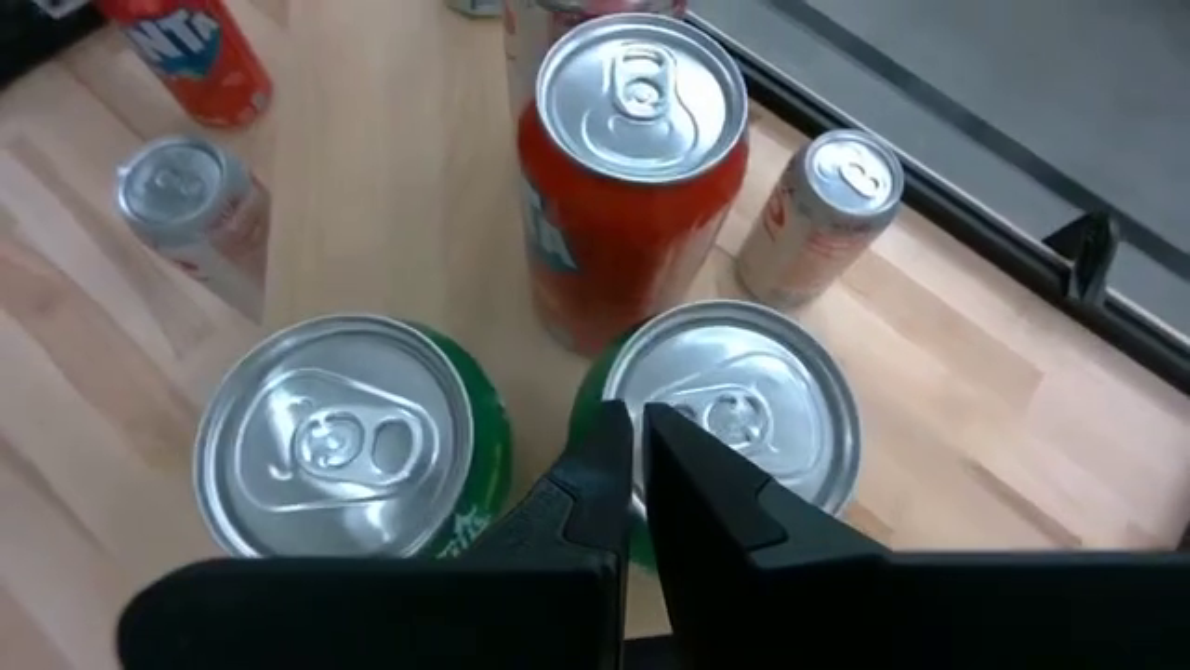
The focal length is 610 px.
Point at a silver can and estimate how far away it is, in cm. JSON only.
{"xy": [832, 205], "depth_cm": 31.9}
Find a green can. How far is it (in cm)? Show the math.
Location: (354, 447)
Opposite edges: (198, 435), (510, 435)
Apparent size = 510 - 198 = 312 px
Real size ~ 6.1 cm
Distance from the camera = focal length * real size / apparent size = 610 * 6.1 / 312 = 11.9 cm
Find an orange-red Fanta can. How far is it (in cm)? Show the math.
Location: (634, 121)
Opposite edges: (523, 184), (740, 184)
Apparent size = 740 - 523 = 217 px
Real size ~ 5.8 cm
Distance from the camera = focal length * real size / apparent size = 610 * 5.8 / 217 = 16.3 cm
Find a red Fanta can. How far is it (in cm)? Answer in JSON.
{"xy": [183, 34], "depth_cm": 37.4}
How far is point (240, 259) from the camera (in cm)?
33.1
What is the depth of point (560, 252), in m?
0.176
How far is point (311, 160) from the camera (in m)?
0.283
